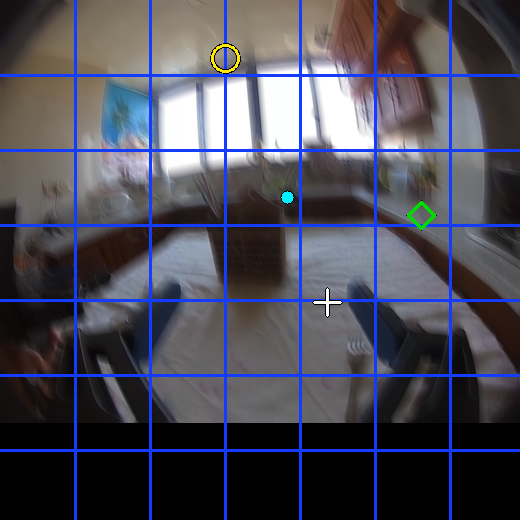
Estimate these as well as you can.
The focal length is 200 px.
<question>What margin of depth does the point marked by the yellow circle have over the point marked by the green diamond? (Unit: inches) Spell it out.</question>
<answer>Forty-two inches.</answer>
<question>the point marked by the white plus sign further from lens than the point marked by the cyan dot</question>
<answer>Nope.</answer>
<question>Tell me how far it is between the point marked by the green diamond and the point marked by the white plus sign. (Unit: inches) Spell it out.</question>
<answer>Twenty-one inches.</answer>
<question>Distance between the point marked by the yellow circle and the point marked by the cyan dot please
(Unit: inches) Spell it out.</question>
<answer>Eighty-seven inches.</answer>
